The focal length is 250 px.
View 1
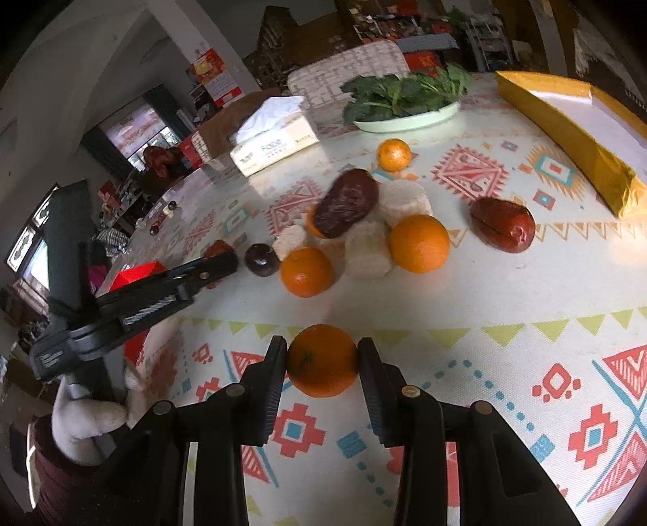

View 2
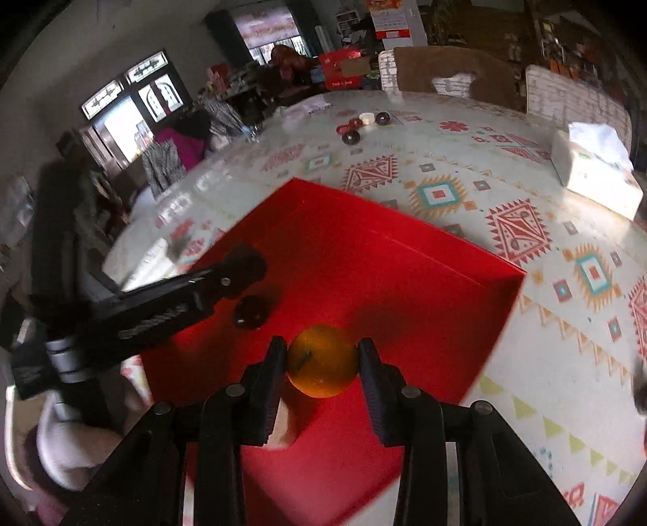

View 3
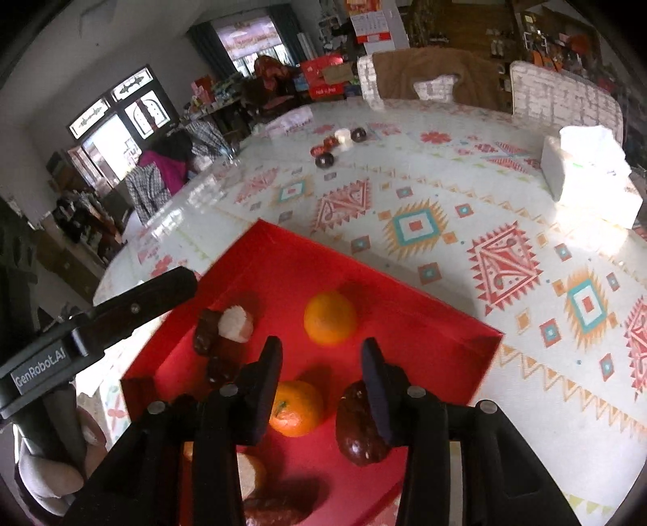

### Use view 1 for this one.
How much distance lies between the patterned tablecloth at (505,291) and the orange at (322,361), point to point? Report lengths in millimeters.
Approximately 105 millimeters.

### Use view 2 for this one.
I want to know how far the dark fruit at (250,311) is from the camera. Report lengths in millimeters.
Roughly 176 millimeters.

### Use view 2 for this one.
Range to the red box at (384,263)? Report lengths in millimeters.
Maybe 188 millimeters.

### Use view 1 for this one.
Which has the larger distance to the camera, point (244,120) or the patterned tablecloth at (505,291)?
Point (244,120), I'd say.

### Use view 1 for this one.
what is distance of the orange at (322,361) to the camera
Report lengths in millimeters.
About 101 millimeters.

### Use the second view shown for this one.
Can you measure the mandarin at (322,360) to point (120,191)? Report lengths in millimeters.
They're about 4810 millimeters apart.

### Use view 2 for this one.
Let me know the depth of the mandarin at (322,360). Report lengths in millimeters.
Estimated at 100 millimeters.

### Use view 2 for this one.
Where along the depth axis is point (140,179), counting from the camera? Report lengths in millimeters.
Maybe 3272 millimeters.

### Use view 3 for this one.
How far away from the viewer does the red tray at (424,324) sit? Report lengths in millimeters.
Roughly 156 millimeters.

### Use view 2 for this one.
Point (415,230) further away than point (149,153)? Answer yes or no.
no

